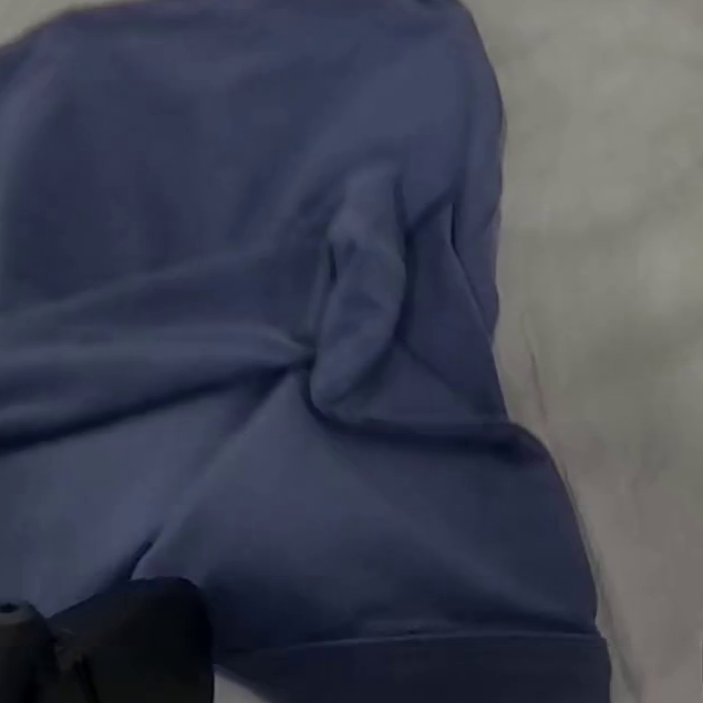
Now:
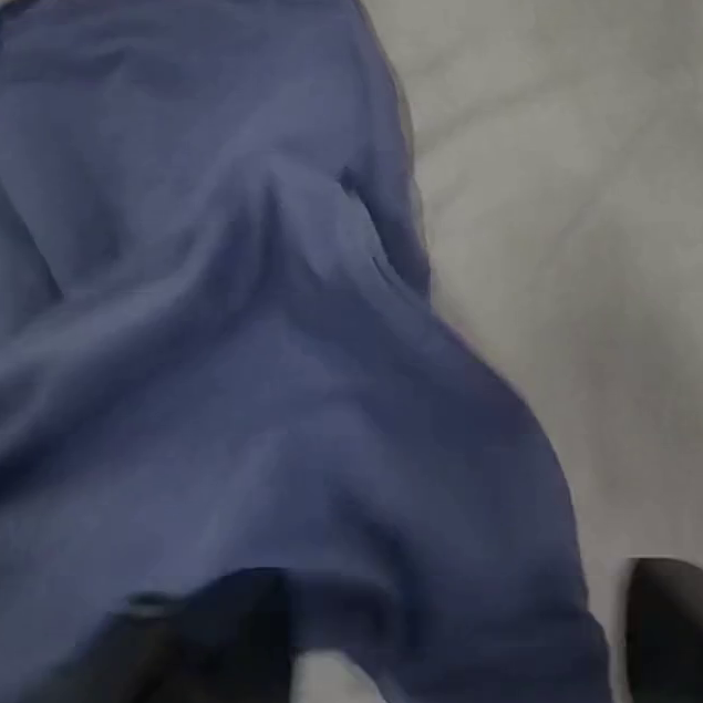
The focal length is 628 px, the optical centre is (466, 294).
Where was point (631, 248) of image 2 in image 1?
out of view
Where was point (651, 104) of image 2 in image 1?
out of view
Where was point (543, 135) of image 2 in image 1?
out of view
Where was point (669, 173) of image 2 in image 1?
out of view
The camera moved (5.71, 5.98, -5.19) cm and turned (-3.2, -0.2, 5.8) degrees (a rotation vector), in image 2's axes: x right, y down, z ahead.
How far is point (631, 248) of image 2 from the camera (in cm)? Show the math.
Match in image 1: out of view, so can't triangulate
Depth: about 18.3 cm
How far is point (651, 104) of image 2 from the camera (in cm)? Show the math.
Match in image 1: out of view, so can't triangulate
Depth: about 20.9 cm
